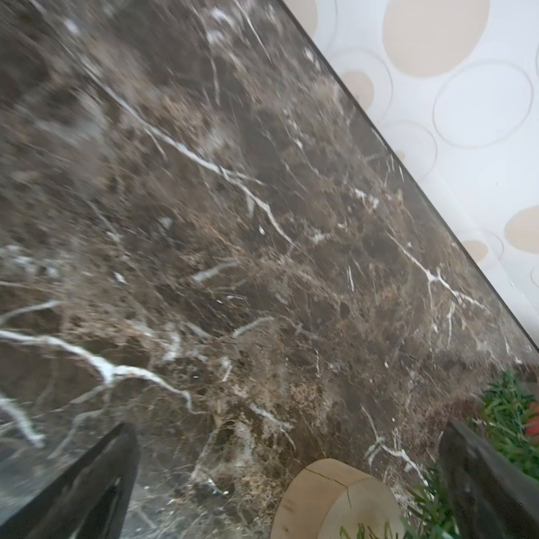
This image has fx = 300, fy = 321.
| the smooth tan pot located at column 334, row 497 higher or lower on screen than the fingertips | lower |
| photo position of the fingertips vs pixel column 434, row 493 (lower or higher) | higher |
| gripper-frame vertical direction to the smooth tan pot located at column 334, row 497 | down |
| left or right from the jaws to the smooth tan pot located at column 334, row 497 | right |
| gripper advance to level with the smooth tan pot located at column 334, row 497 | 0.07 m |
